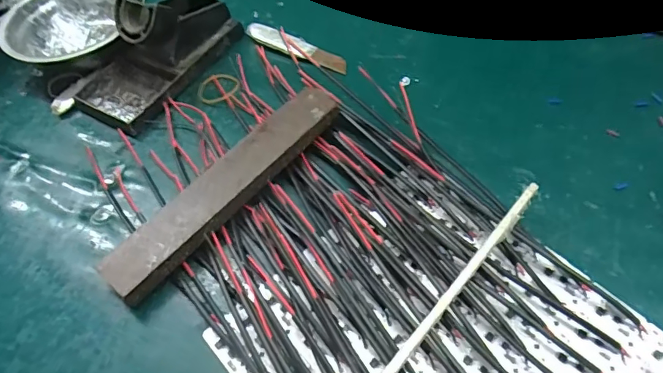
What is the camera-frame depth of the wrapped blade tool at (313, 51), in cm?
43.5
